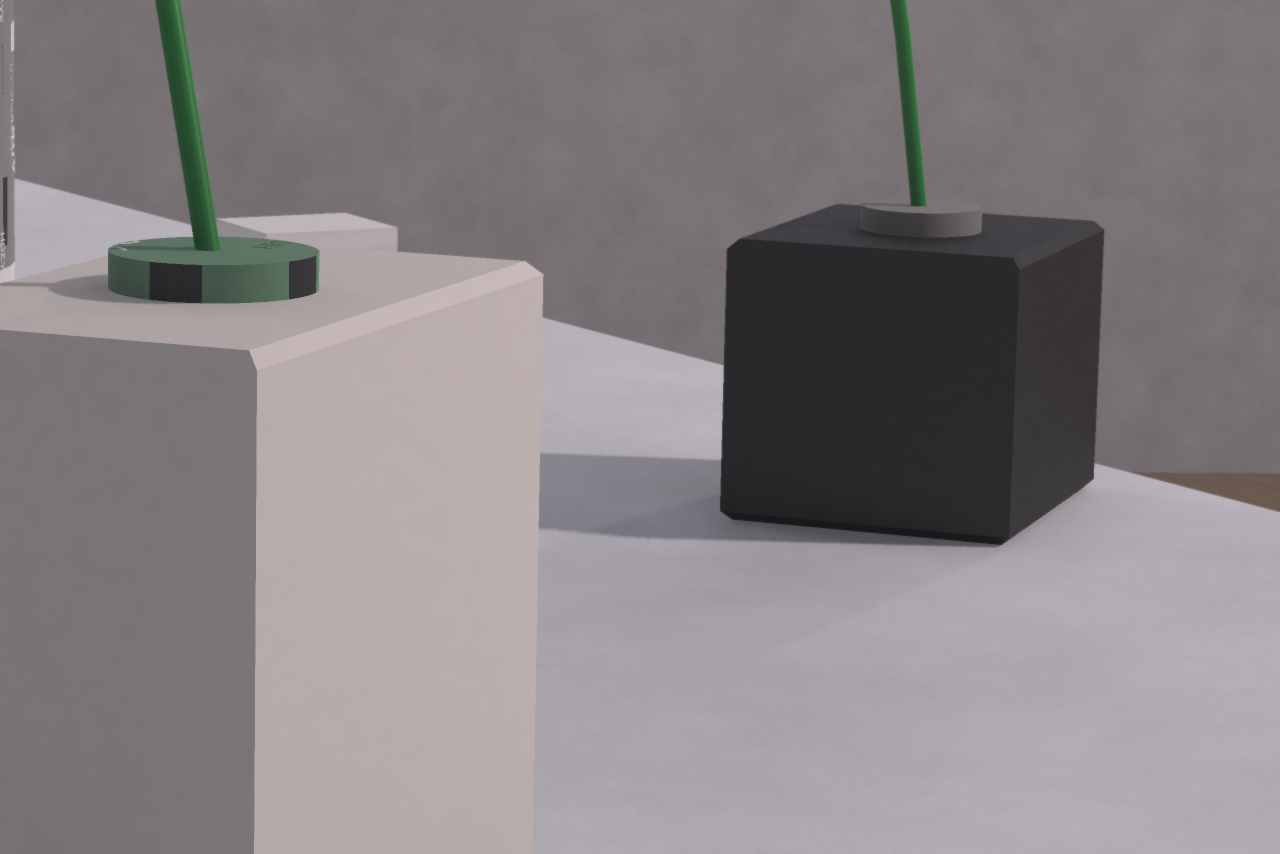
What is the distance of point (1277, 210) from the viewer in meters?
4.55

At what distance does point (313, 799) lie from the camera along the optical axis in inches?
20.20

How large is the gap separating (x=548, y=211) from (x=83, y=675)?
3988mm

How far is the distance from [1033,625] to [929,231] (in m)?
0.12

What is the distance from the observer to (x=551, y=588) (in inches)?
30.55

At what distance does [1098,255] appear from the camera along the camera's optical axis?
87.5cm

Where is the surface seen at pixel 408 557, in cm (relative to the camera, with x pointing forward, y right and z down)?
(53.6, -3.0, 1.7)

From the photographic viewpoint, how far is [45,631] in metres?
0.50

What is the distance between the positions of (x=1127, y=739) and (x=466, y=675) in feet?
0.51

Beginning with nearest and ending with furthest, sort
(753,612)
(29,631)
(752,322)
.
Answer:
(29,631), (753,612), (752,322)

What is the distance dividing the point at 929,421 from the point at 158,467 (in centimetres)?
35.1

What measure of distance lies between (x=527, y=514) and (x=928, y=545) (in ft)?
0.85

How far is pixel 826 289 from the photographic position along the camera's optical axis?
828 millimetres

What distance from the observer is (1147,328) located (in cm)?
456.4

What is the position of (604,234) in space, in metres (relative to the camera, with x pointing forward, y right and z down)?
(4.491, -0.039, -0.212)

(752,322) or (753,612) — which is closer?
(753,612)

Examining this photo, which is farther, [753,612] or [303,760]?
[753,612]

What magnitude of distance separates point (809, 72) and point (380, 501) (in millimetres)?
3980

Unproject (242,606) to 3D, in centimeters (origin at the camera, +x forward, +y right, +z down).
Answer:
(49.3, -4.8, 2.2)

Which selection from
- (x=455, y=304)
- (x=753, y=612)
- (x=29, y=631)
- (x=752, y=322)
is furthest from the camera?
(x=752, y=322)

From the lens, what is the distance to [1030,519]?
0.84m

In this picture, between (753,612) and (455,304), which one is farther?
(753,612)

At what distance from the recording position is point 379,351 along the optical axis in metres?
0.52
